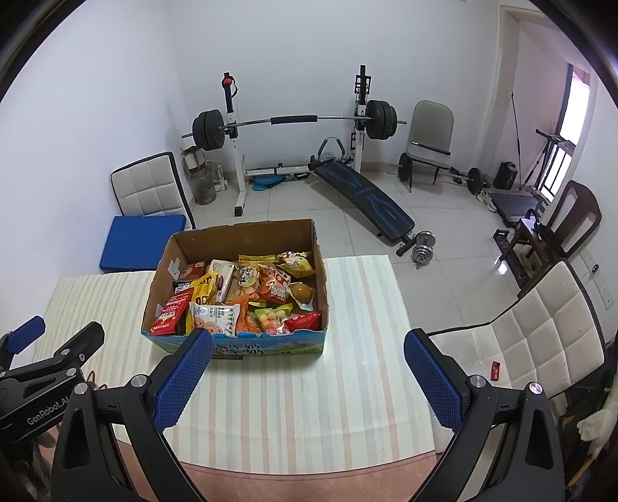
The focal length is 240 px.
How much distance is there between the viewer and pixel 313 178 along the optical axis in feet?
6.30

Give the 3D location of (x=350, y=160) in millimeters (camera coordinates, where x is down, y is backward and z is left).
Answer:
(-801, -1802, -346)

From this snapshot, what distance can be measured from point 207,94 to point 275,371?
5.846ft

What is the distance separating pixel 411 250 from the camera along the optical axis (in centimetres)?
143.5

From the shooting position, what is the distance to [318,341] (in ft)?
1.19

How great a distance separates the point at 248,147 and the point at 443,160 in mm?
1527

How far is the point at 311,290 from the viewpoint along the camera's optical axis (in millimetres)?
469

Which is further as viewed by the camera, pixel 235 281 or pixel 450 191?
pixel 450 191

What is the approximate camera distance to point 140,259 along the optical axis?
79.5cm

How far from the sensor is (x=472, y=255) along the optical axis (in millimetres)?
1393

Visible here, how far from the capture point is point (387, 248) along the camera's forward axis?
1.44 meters

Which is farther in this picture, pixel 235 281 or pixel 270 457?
pixel 235 281

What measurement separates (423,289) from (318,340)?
109.9cm

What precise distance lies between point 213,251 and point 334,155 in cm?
157.7

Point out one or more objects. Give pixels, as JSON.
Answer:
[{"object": "white padded chair", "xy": [522, 340]}]

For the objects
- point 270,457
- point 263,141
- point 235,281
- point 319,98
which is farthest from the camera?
point 263,141

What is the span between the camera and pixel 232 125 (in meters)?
1.33

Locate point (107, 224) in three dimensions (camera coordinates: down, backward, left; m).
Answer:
(-0.155, -0.778, 0.896)
